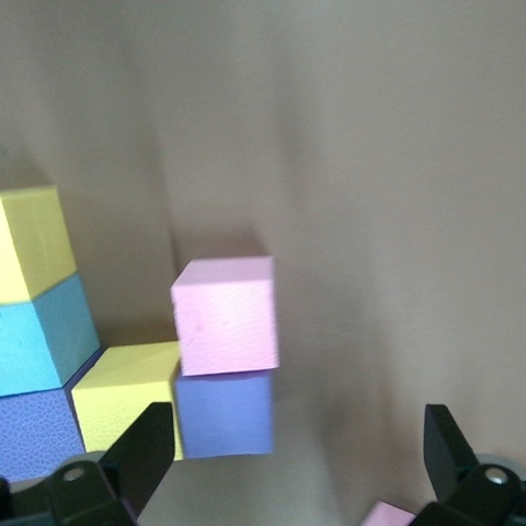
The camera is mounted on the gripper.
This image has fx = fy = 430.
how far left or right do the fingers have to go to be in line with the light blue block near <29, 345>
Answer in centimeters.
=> left 17.0 cm
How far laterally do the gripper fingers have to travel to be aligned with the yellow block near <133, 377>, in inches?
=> left 4.5 in
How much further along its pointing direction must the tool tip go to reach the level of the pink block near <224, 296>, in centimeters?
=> 9.2 cm
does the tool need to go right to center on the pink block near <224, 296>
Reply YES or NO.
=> NO
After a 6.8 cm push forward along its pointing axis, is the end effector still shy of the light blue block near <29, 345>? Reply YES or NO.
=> YES
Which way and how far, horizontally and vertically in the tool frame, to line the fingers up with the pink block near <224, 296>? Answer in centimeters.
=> left 5.0 cm; up 3.7 cm
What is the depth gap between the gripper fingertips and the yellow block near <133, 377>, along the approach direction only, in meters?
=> 0.108 m
